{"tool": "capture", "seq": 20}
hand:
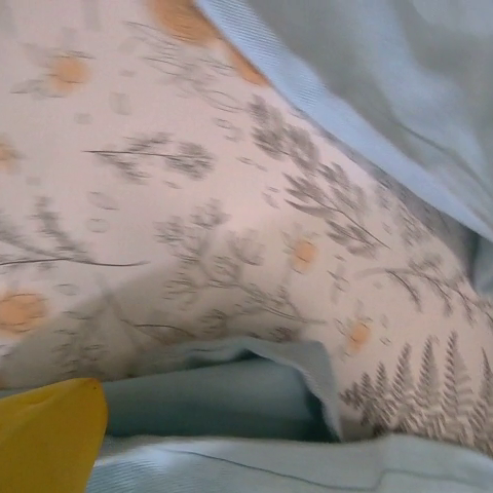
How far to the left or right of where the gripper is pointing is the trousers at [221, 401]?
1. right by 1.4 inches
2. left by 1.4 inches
2
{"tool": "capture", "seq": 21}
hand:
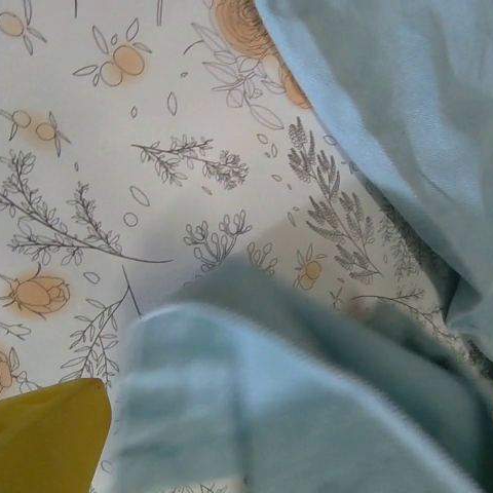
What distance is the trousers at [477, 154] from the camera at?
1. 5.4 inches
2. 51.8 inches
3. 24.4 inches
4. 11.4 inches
4
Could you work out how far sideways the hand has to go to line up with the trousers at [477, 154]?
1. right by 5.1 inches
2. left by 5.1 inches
1
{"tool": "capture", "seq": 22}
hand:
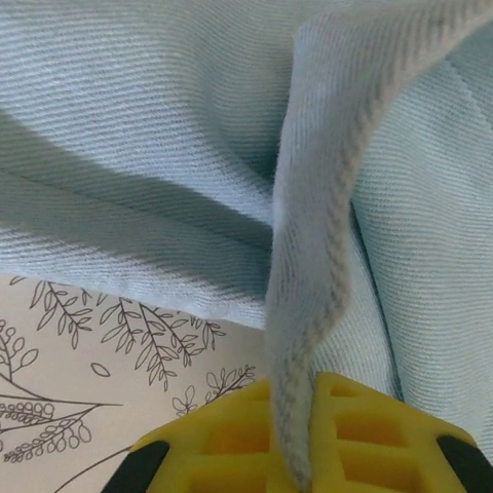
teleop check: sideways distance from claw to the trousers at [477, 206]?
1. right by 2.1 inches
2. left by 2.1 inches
1
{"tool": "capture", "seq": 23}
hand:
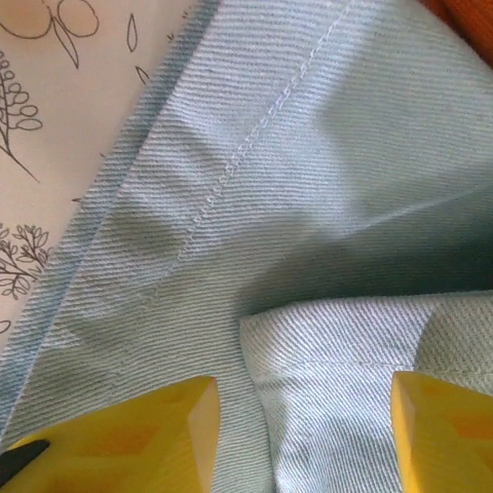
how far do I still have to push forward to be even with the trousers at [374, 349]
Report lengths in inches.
0.4 inches
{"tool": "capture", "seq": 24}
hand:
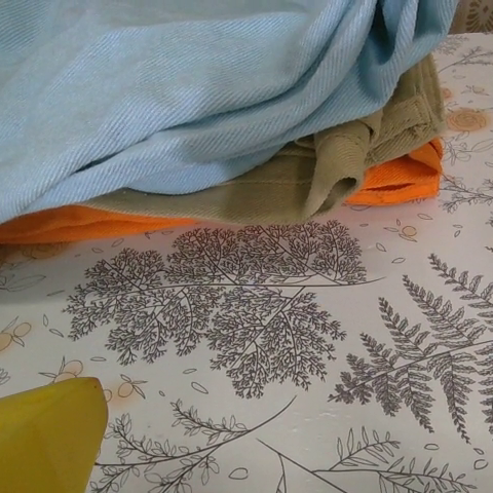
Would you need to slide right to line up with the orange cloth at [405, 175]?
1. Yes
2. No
1
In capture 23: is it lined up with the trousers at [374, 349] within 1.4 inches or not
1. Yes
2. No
1
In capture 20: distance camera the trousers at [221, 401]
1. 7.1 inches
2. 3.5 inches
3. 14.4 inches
1
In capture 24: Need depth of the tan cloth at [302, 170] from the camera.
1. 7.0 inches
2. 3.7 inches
1
